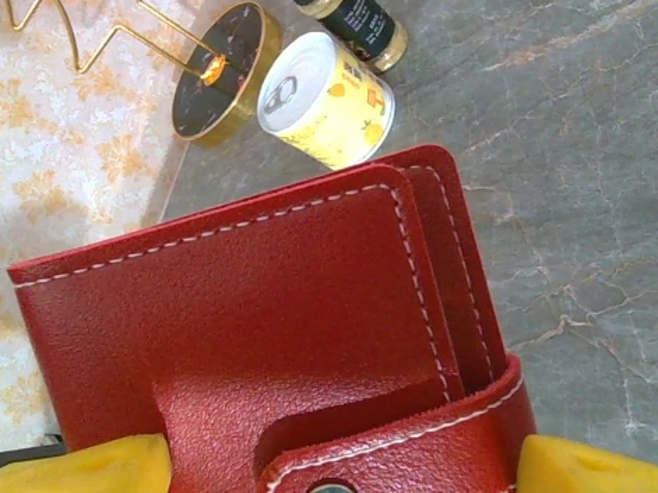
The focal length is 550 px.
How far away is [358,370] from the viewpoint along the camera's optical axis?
0.090m

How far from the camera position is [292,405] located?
3.55 inches

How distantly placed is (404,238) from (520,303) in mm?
203

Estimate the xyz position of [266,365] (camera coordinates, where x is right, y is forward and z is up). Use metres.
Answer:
(-0.010, 0.090, -0.020)

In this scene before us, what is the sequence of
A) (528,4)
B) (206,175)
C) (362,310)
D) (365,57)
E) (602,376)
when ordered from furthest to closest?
(206,175), (365,57), (528,4), (602,376), (362,310)

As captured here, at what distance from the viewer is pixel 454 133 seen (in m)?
0.338

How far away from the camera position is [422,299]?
0.294ft

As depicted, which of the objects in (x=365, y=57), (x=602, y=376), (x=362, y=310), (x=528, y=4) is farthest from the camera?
(x=365, y=57)

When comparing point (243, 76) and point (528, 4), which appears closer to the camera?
point (528, 4)

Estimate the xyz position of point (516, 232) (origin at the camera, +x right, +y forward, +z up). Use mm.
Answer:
(99, 286, 7)

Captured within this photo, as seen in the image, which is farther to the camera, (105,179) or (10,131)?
(105,179)

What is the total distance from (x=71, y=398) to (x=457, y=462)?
0.213ft

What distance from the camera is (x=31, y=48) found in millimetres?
560

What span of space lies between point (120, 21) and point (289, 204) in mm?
619

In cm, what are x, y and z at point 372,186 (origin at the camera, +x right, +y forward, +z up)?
(0.7, 9.0, 1.0)

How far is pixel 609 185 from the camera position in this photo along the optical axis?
0.851 feet

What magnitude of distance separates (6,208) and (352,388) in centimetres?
58.2

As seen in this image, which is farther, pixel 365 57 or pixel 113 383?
pixel 365 57

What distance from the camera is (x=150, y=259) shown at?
91 millimetres

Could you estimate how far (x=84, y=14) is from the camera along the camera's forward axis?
0.588 metres

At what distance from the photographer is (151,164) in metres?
0.656

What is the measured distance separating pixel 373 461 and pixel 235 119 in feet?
1.537

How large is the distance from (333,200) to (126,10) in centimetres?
62.6
